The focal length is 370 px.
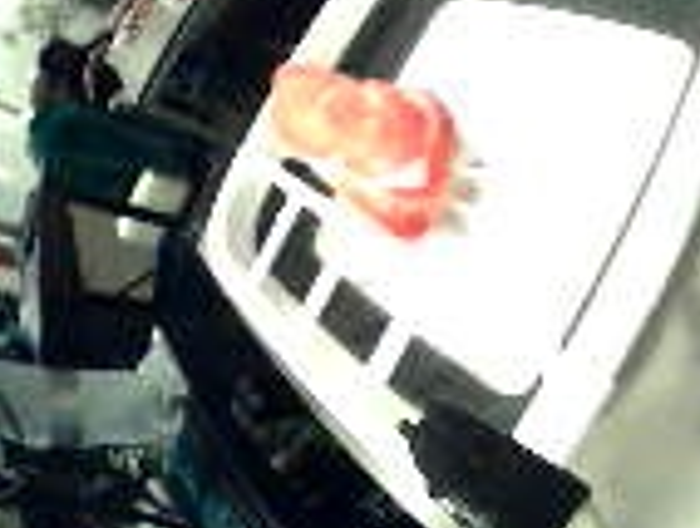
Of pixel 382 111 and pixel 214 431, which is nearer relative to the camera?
pixel 382 111

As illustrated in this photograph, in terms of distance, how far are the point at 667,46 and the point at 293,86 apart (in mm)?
290

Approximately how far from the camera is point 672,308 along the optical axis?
193 millimetres

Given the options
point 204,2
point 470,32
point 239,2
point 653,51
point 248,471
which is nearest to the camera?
point 653,51

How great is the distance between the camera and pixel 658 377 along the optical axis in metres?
0.195

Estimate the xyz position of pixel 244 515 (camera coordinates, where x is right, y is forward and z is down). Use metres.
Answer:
(-0.131, 0.375, 0.274)

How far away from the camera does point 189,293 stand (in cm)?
138.9

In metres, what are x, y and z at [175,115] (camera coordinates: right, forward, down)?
(-0.669, 1.298, -0.517)

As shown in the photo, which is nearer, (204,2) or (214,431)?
(214,431)

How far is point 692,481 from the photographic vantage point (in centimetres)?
16.5

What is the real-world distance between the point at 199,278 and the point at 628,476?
1404 millimetres

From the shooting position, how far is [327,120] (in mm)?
242

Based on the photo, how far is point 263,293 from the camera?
10.91 inches

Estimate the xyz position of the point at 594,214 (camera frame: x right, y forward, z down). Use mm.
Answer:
(163, 213, -32)

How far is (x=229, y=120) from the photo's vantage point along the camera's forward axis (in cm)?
200.2

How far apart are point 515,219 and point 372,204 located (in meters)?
0.106

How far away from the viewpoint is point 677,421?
0.591 ft

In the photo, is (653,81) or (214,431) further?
(214,431)

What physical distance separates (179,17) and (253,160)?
4.024ft

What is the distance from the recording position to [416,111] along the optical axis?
231 millimetres

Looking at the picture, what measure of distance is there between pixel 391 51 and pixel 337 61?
6.4 cm

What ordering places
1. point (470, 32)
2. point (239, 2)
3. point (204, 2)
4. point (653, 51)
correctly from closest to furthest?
1. point (653, 51)
2. point (470, 32)
3. point (204, 2)
4. point (239, 2)

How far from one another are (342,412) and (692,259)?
255 mm
